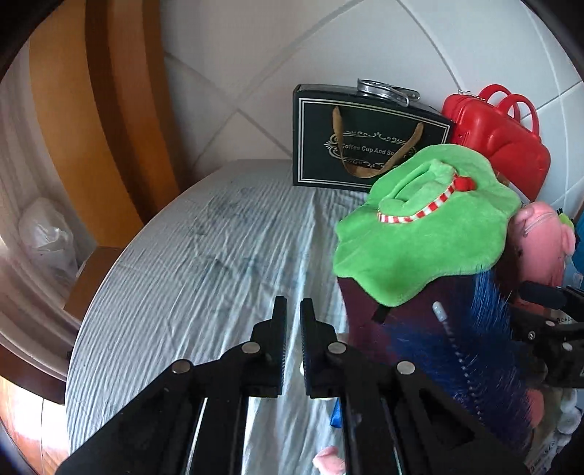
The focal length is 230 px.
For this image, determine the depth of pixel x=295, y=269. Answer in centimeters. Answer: 28.1 centimeters
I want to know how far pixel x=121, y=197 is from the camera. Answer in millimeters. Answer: 414 millimeters
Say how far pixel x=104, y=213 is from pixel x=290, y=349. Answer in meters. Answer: 0.609 meters
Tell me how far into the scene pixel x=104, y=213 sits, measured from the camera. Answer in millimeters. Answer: 460 millimeters
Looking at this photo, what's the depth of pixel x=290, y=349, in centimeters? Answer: 21.1 centimeters
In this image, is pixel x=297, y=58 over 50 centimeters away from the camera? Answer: nope
